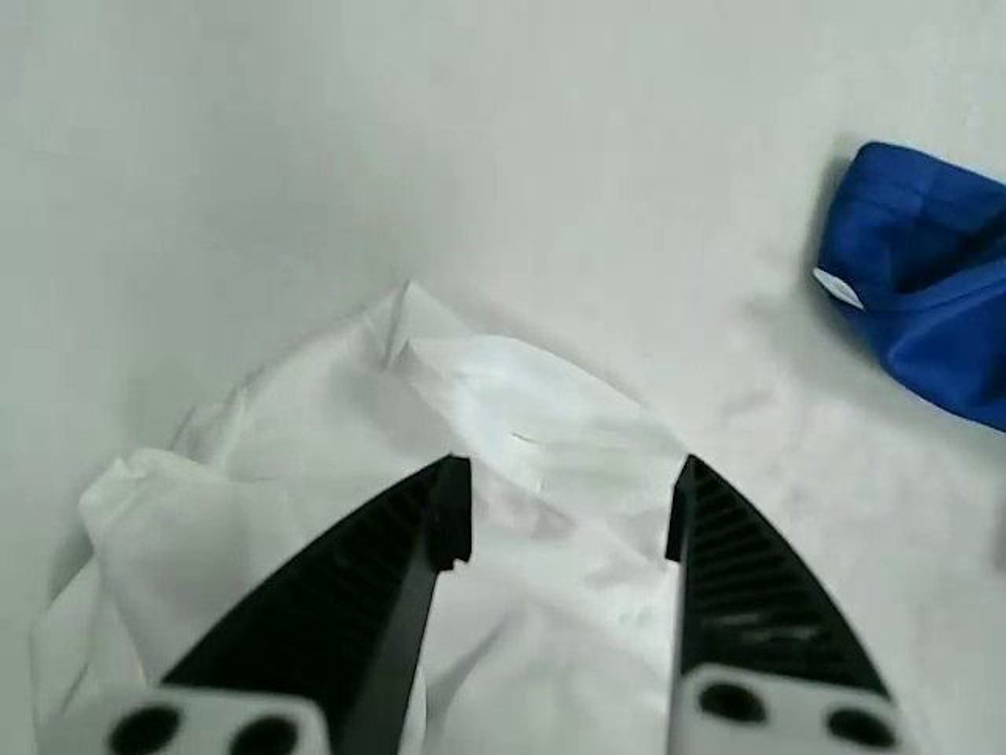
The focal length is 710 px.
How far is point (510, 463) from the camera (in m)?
0.240
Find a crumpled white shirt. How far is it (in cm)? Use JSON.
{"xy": [519, 409], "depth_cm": 24.4}
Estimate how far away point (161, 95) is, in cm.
28.3
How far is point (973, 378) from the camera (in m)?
0.213
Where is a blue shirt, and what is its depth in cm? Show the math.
Location: (936, 268)
Edges: (908, 148), (908, 390)
Size in the image = 390 - 148 = 242 px
Real size ≈ 7.6 cm
Depth = focal length * real size / size in the image = 710 * 7.6 / 242 = 22.3 cm
